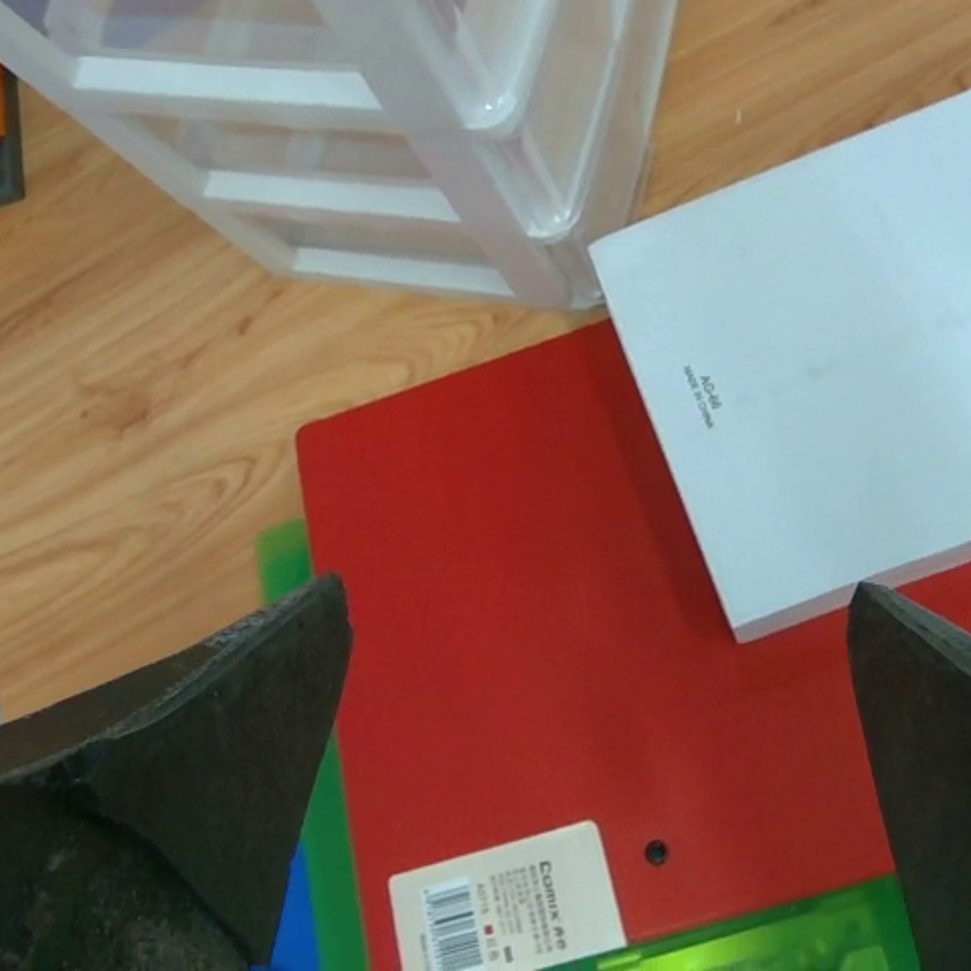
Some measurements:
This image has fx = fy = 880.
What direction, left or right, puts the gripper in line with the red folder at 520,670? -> left
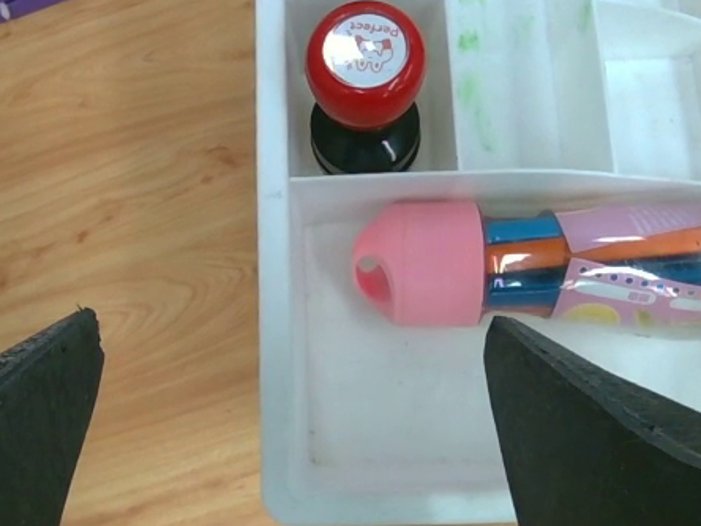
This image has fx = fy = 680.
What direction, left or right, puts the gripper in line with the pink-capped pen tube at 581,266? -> right
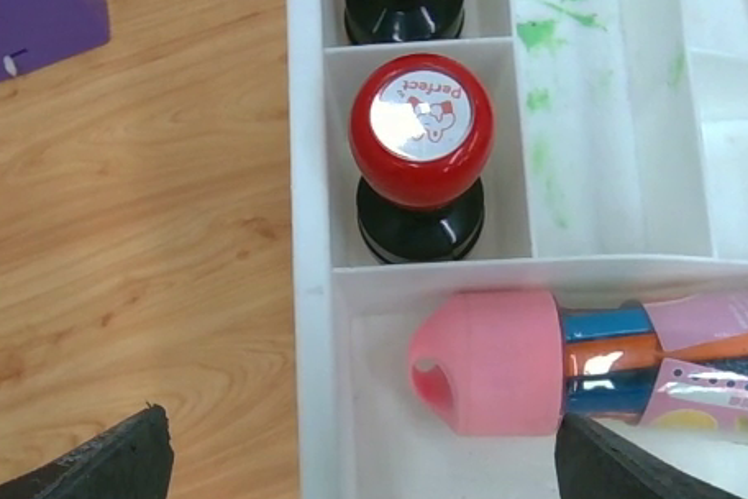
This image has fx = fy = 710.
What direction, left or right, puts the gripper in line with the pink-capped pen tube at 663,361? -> right
